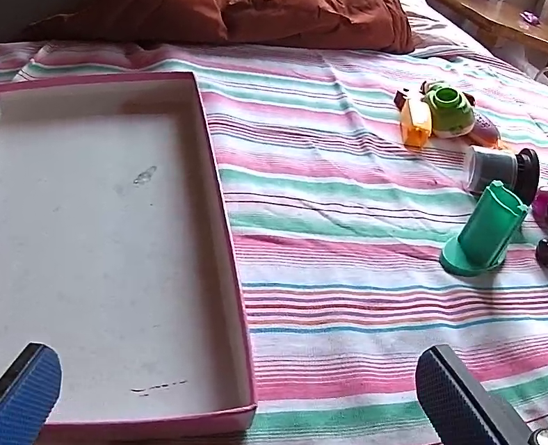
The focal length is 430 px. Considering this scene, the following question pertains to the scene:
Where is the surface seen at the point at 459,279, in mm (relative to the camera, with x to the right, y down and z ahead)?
(132, 40, 281)

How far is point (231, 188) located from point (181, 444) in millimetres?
178

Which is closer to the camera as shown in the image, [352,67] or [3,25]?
[352,67]

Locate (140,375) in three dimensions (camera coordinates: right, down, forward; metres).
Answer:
(-0.064, 0.075, 0.191)

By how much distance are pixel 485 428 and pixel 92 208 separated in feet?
0.838

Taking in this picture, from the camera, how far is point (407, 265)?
280mm

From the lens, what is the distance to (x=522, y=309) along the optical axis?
26.9 cm

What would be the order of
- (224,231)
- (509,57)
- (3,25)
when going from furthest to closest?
(509,57), (3,25), (224,231)

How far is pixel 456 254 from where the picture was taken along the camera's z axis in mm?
289

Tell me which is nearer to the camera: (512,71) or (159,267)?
(159,267)

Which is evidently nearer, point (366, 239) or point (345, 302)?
point (345, 302)

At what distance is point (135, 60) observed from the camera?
445 mm

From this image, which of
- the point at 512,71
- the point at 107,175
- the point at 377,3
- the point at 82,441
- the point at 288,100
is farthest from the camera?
the point at 512,71

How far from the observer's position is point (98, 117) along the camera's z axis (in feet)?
1.114

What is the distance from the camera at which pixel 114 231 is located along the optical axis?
0.254m

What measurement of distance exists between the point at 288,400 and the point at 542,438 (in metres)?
0.146

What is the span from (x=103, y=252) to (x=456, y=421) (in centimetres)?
21.4

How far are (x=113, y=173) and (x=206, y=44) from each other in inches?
10.49

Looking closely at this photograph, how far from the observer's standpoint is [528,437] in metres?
0.068

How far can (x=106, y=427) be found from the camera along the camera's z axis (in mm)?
146

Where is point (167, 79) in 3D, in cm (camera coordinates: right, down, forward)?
(-9.2, -12.7, 35.6)

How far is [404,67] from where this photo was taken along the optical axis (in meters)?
0.553

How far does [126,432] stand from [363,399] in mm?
116
